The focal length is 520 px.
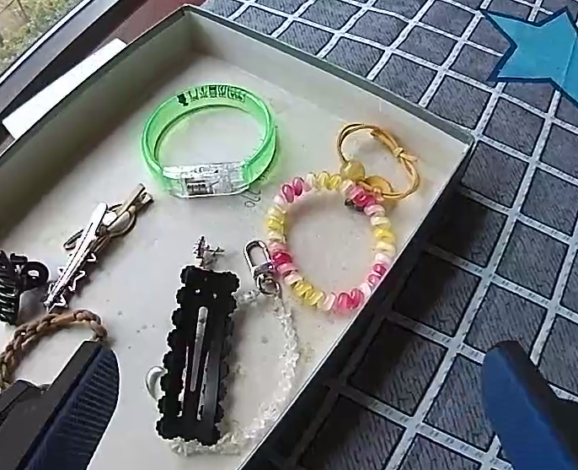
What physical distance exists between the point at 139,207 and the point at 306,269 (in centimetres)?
9.8

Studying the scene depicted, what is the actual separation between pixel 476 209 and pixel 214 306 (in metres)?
0.150

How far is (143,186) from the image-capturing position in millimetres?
272

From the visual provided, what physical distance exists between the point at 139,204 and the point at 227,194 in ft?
0.161

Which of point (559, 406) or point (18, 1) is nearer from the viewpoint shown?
point (559, 406)

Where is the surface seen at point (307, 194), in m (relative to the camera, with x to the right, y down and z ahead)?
(0.010, -0.022, 0.278)

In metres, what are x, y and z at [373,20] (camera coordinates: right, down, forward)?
(0.063, -0.159, 0.359)

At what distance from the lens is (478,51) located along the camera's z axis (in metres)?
0.339

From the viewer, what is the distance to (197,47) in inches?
13.34

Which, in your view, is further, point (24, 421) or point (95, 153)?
point (95, 153)

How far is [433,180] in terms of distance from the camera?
0.278m

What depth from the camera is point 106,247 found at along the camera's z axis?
10.49 inches

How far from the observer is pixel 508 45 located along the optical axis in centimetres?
34.4

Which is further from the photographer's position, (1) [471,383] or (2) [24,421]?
(1) [471,383]

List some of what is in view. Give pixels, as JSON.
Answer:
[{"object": "black lace clip", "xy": [199, 353]}, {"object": "green bangle", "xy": [211, 142]}]

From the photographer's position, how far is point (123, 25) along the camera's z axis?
41.70 inches

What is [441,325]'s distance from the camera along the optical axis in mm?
241

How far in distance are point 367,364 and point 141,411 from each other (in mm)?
107
